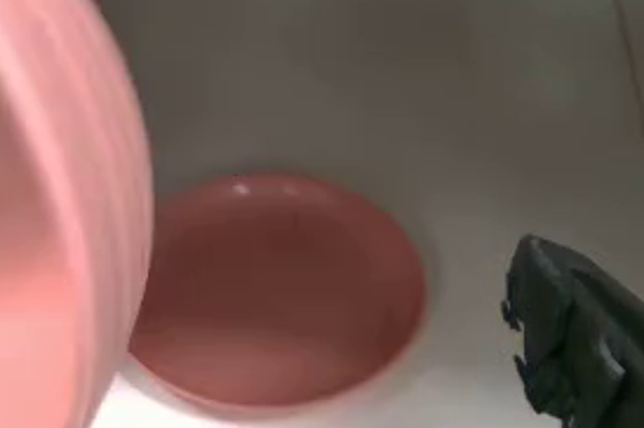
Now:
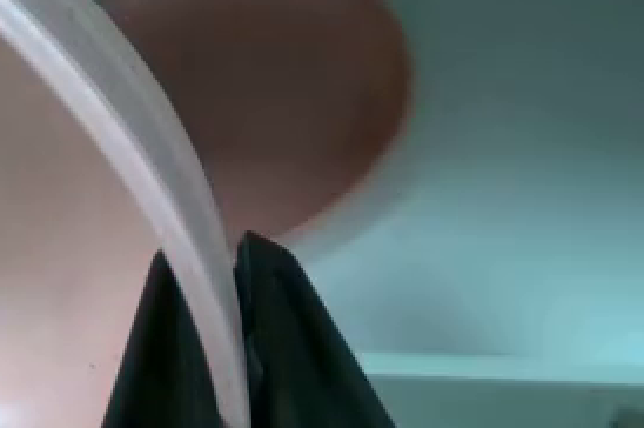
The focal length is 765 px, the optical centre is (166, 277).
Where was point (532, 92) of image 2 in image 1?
[513, 331]
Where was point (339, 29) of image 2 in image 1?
[377, 254]
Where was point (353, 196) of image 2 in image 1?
[373, 382]
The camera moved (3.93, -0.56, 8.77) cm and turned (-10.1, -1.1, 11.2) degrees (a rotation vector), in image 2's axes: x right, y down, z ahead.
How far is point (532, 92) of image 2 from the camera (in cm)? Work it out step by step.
Same point in image 1: (513, 331)
Lens distortion: small
Corrected for the turn = (513, 331) rotated by (10.1, 1.1, -11.2) degrees = (525, 125)
Disparity in y = 125 - 92 = 33 px
Pixels from centre = 125 - 277 = -152 px
Depth = (focal length * move down - pixels from centre * move ahead) / disparity = (765 * (-0.56) - (-152) * 8.77) / 33 = (-428.4 - (-1333.04)) / 33 = 904.64 / 33 = 27.4 cm
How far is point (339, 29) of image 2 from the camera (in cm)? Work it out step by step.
Same point in image 1: (377, 254)
Lens distortion: small
Corrected for the turn = (377, 254) rotated by (10.1, 1.1, -11.2) degrees = (376, 73)
Disparity in y = 73 - 29 = 44 px
Pixels from centre = 73 - 277 = -204 px
Depth = (focal length * move down - pixels from centre * move ahead) / disparity = (765 * (-0.56) - (-204) * 8.77) / 44 = (-428.4 - (-1789.08)) / 44 = 1360.68 / 44 = 30.9 cm
